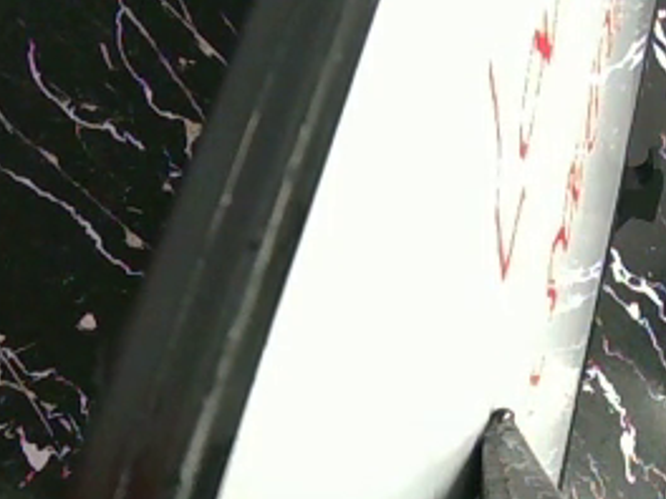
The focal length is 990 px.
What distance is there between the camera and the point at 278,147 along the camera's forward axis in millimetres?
75

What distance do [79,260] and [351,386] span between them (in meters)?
0.189

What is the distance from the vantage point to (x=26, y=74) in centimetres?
26.4

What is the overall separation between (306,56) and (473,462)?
0.071 metres

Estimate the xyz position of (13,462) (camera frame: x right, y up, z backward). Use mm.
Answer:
(-78, -53, -243)

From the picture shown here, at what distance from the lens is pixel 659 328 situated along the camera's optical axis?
41.9 centimetres

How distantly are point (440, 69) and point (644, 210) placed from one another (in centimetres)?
34.8

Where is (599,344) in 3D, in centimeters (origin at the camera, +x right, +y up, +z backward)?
(10.7, -3.8, -39.0)

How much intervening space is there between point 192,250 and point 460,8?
4.6 centimetres

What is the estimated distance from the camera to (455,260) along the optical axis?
4.53 inches

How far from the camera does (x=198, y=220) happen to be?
0.243 feet

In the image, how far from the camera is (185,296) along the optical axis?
0.071 metres

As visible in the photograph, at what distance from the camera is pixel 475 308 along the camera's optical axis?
5.05 inches

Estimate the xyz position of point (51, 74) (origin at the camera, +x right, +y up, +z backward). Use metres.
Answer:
(-0.074, 0.046, -0.268)

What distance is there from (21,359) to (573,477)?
215 millimetres

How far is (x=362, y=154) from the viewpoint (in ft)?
0.271

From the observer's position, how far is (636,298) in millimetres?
412
